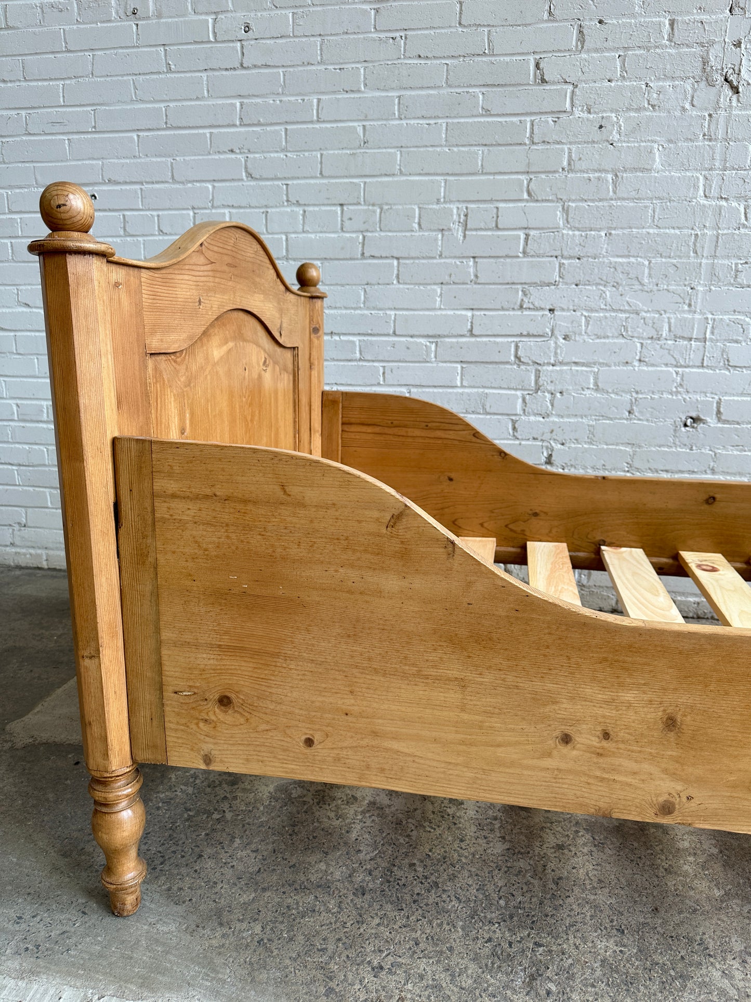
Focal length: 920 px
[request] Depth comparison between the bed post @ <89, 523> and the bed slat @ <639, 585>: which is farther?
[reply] bed slat
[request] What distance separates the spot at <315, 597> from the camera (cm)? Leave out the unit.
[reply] 135.5
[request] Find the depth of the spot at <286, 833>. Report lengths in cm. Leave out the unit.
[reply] 171.5
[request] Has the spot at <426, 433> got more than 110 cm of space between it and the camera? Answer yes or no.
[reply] Yes.
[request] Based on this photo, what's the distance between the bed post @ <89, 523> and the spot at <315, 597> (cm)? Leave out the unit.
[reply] 34.9
